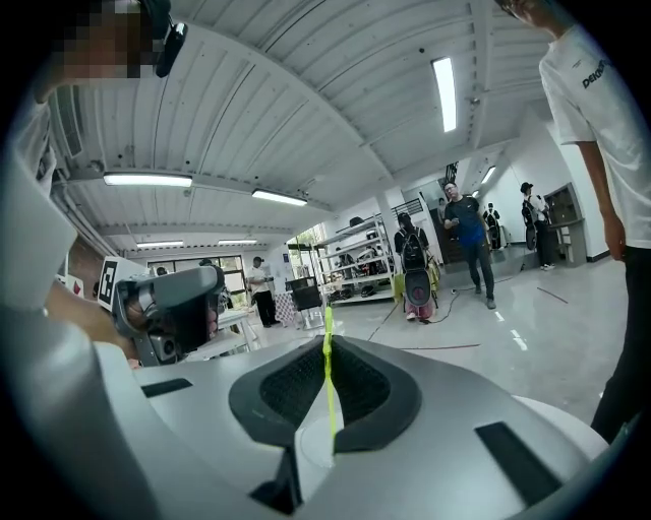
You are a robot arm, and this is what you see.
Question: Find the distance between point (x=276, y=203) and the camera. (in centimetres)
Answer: Approximately 353.5cm

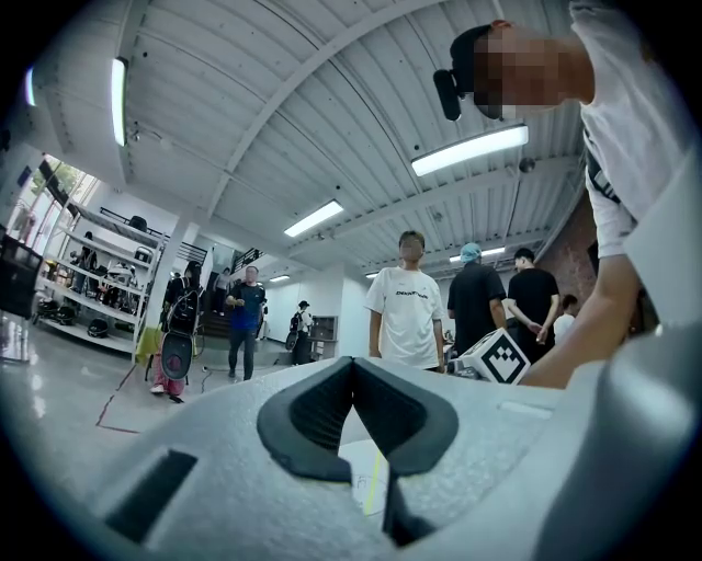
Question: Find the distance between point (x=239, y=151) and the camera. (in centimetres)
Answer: Approximately 141.3cm

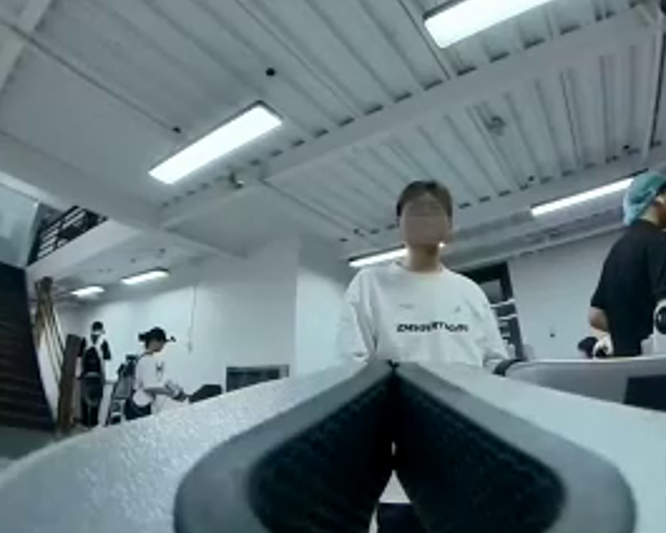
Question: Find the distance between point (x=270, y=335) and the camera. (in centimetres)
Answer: Approximately 440.1cm

